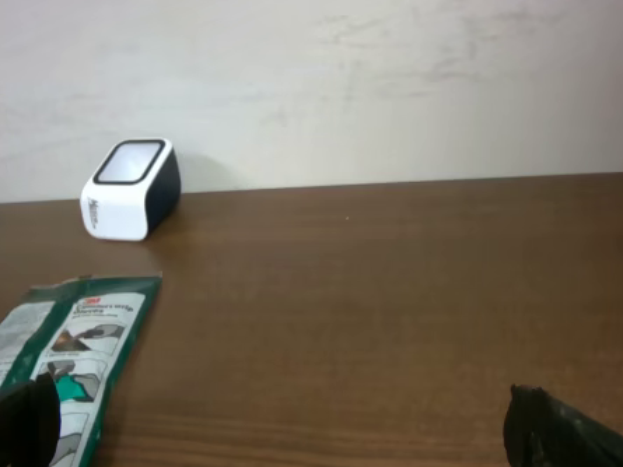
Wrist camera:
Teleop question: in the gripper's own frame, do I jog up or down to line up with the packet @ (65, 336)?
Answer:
Down
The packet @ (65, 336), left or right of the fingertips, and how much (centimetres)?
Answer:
16.7 cm to the left
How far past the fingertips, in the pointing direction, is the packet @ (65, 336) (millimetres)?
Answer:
Around 228 mm
